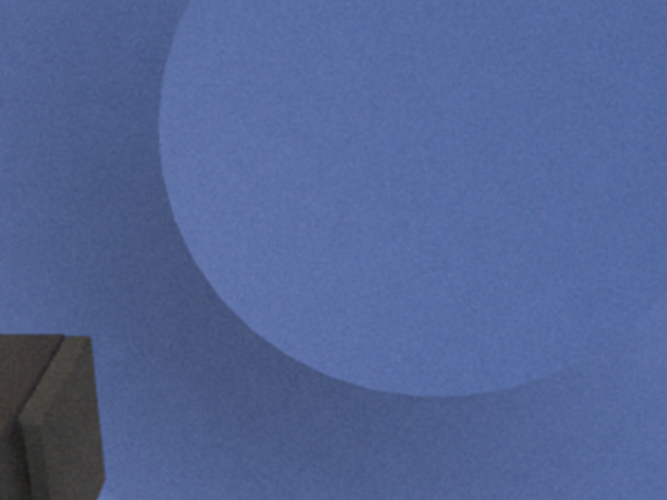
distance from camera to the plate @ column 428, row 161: 15.2 cm
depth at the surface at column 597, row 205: 15.5 cm
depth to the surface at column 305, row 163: 15.2 cm
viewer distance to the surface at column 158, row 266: 15.7 cm
